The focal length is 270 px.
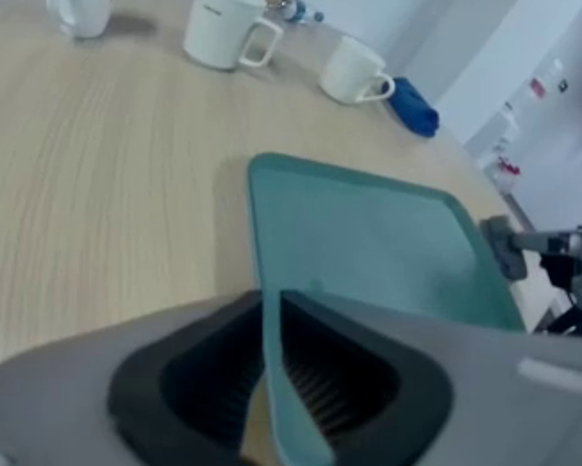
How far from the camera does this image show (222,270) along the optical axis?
0.588ft

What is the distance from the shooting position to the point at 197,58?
274mm

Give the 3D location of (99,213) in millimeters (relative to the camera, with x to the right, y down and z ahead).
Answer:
(-124, -7, 150)

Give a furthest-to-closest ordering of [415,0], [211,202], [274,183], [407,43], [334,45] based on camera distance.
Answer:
[407,43]
[415,0]
[334,45]
[274,183]
[211,202]

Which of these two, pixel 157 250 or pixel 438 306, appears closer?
pixel 157 250

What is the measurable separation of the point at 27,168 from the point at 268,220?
0.185m

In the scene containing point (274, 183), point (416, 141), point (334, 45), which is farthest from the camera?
point (334, 45)

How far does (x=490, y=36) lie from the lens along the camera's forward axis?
28.46 inches

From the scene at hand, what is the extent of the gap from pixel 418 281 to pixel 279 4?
70.0 cm

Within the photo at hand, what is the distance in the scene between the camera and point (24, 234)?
0.118m

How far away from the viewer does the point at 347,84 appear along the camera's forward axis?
1.241ft

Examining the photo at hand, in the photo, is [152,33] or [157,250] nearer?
[157,250]

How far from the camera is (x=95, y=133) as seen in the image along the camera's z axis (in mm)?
170

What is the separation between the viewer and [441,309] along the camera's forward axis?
0.269m

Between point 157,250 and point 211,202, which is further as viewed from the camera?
point 211,202

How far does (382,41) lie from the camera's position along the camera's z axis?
0.897 metres

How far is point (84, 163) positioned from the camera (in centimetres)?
15.6

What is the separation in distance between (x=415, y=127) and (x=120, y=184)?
1.718 feet

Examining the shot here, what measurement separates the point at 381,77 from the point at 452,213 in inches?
9.17

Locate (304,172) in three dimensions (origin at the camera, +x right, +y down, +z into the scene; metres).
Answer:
(0.014, -0.060, 0.267)

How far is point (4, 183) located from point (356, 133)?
40.4 cm

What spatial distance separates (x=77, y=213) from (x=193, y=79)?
0.685 ft

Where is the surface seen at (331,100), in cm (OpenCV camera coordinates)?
(7.0, -20.9, 39.8)
